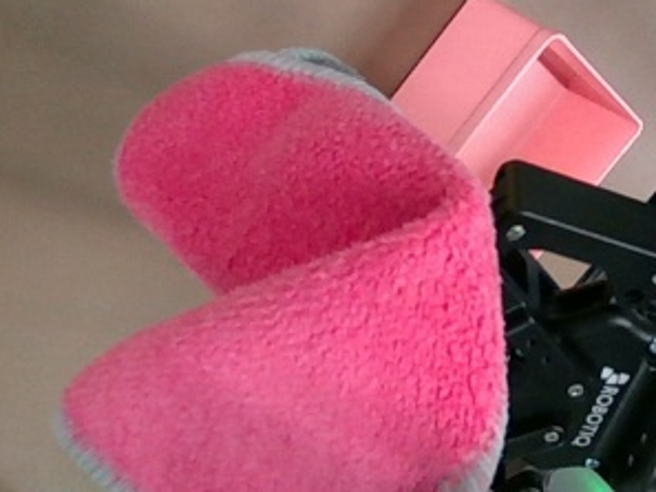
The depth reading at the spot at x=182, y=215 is 21 cm.
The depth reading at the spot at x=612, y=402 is 27 cm.
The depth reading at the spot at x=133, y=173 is 22 cm.
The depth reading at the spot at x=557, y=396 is 27 cm.
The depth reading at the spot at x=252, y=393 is 16 cm.
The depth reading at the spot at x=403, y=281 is 16 cm.
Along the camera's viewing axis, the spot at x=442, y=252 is 16 cm out.
